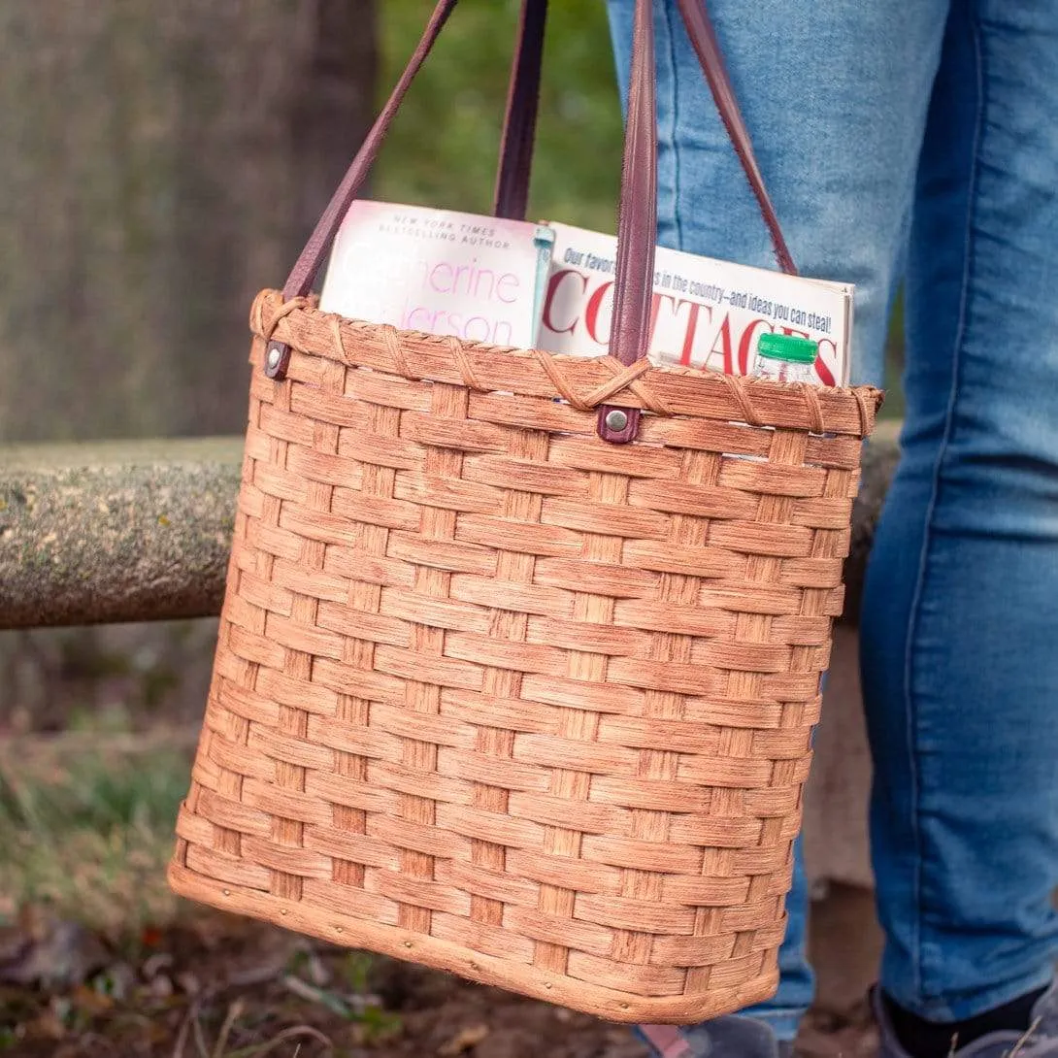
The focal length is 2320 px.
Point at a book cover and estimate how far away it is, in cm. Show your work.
Location: (694, 308)
Opposite edges: (548, 289), (850, 329)
Size in the image = √((850 - 548)² + (329 - 289)²) = 305 px
True size ≈ 17.1 cm
Depth = focal length × true size / size in the image = 2320 × 17.1 / 305 = 130.1 cm
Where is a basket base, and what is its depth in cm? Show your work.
Location: (469, 960)
Opposite edges: (173, 888), (774, 994)
Size in the image = √((774 - 173)² + (994 - 888)²) = 610 px
True size ≈ 33.6 cm
Depth = focal length × true size / size in the image = 2320 × 33.6 / 610 = 127.8 cm
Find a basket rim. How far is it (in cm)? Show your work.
Location: (556, 374)
Opposite edges: (249, 326), (874, 421)
Size in the image = √((874 - 249)² + (421 - 326)²) = 632 px
True size ≈ 33.6 cm
Depth = focal length × true size / size in the image = 2320 × 33.6 / 632 = 123.3 cm
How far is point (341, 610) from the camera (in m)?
1.28
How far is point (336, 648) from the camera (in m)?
1.28
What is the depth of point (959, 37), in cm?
145.8
